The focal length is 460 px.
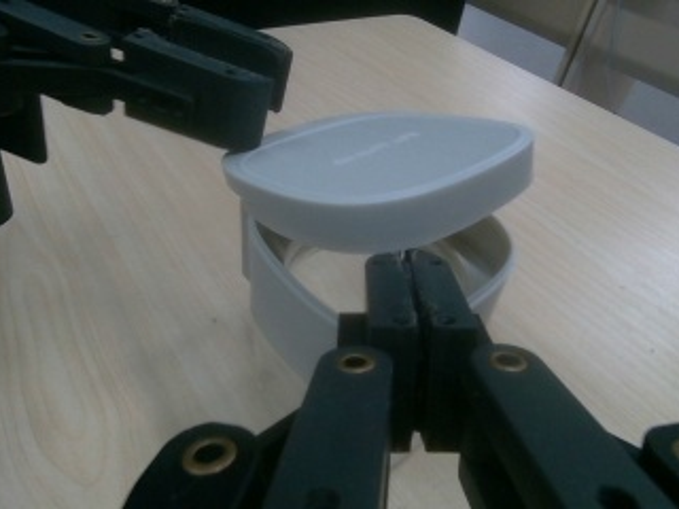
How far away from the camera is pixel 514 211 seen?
13.32 inches

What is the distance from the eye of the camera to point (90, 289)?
0.250 meters

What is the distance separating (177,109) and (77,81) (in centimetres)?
2.5

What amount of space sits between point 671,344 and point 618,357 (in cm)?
4.0

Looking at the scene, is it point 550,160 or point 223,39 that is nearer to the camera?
point 223,39

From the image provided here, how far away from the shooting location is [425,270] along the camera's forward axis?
0.092 metres

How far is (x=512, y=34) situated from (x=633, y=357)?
2299mm

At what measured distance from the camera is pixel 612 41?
5.033 feet

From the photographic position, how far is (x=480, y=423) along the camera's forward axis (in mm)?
65

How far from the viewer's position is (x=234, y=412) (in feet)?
0.676

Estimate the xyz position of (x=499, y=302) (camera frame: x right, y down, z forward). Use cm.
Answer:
(9.4, 2.8, 26.7)

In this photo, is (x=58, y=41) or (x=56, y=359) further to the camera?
(x=56, y=359)

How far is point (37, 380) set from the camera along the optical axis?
0.210 metres

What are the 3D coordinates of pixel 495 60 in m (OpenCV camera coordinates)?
(0.194, -0.241, 0.563)

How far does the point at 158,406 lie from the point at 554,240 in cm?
26.6

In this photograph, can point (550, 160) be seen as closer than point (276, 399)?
No

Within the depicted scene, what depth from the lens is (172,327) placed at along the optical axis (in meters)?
0.236

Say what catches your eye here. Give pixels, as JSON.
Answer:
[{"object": "white rim band", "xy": [276, 295]}]
